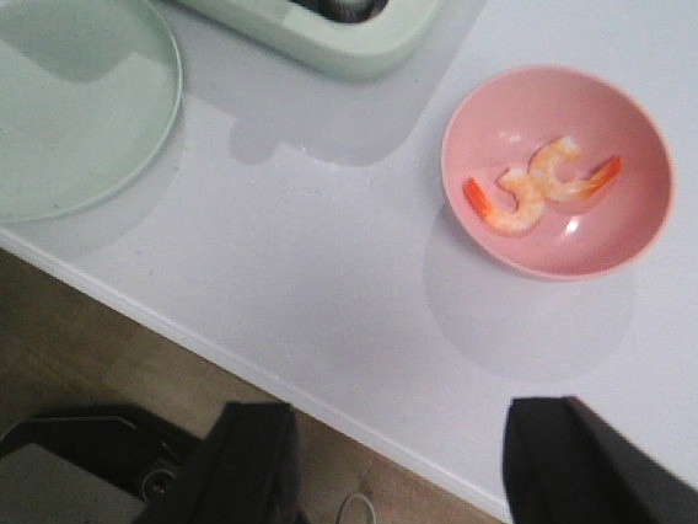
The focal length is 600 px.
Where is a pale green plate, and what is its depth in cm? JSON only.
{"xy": [91, 73], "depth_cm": 38.8}
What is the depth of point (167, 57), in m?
0.389
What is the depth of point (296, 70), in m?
0.408
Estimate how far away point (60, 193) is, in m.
0.364
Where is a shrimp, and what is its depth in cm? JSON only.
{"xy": [560, 150], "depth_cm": 38.4}
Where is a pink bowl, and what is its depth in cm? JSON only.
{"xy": [525, 107], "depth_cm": 37.5}
